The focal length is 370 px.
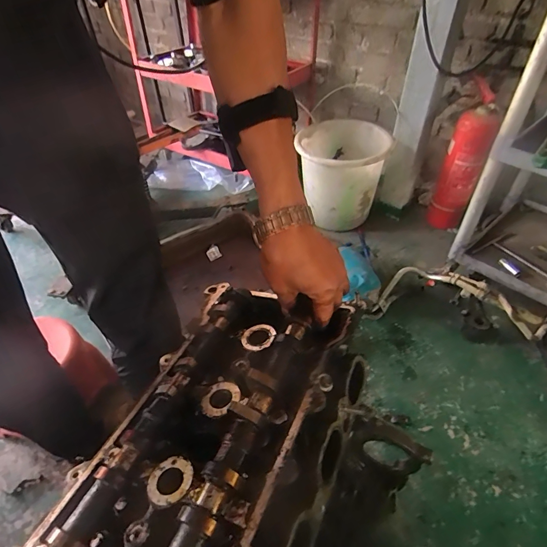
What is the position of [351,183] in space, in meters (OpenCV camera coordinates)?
(0.267, -0.301, 1.307)

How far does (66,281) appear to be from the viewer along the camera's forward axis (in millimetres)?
1152

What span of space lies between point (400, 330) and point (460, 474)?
16.08 inches

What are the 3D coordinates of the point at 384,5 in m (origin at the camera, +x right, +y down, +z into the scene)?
(0.356, -0.854, 1.272)

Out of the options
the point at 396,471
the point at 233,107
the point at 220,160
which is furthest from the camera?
the point at 220,160

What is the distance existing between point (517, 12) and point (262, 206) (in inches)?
48.75

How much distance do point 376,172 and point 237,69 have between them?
1053mm

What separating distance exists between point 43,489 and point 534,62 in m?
1.40

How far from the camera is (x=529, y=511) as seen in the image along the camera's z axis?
2.422 feet

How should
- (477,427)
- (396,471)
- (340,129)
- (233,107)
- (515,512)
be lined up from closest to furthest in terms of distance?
1. (233,107)
2. (396,471)
3. (515,512)
4. (477,427)
5. (340,129)

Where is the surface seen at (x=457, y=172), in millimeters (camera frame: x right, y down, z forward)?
(627, -341, 1315)

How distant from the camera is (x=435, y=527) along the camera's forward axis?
727mm

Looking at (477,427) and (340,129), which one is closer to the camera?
(477,427)

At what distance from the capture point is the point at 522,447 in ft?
2.77

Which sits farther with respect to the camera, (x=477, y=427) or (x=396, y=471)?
(x=477, y=427)

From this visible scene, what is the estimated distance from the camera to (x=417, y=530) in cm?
73.1

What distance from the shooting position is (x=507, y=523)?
0.73m

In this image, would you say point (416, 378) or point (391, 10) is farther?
point (391, 10)

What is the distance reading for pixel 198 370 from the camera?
0.41m

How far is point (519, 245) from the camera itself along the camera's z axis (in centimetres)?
117.0

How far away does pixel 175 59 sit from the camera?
1.60 metres

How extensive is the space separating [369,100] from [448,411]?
109.0cm

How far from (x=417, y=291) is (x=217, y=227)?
679 mm
